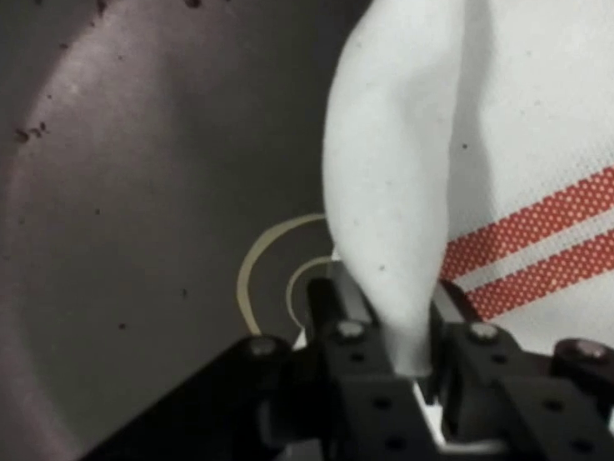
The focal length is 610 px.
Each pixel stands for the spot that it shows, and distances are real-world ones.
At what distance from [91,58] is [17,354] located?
106 mm

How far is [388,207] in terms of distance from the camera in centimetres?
14.2

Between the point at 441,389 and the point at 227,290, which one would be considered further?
the point at 227,290

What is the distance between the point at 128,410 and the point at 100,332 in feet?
0.108

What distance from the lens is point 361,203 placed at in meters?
0.144

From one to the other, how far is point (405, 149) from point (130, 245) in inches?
4.07

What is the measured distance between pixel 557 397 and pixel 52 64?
0.532 feet

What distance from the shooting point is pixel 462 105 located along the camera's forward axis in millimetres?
162

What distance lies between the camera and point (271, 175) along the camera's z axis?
0.190m

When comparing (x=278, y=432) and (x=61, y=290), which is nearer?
(x=278, y=432)

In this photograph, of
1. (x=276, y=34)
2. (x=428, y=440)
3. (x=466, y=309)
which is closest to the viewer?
(x=428, y=440)

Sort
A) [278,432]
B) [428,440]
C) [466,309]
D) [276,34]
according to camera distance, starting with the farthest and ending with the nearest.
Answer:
[276,34]
[466,309]
[278,432]
[428,440]

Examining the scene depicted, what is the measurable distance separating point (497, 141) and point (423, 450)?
100 millimetres

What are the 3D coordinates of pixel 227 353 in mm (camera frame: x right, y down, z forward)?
(-16, 24, 119)

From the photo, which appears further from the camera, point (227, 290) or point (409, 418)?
point (227, 290)

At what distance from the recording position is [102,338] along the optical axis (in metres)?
0.212

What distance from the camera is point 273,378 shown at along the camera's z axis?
11.1 cm

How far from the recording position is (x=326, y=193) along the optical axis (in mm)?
149

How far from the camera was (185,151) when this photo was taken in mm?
190

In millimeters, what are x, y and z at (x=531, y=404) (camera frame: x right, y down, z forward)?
(36, 28, 102)

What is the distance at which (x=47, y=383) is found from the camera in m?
0.213

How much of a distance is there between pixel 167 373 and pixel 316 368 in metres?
0.109

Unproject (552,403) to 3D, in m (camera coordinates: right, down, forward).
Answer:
(0.040, 0.028, 0.102)
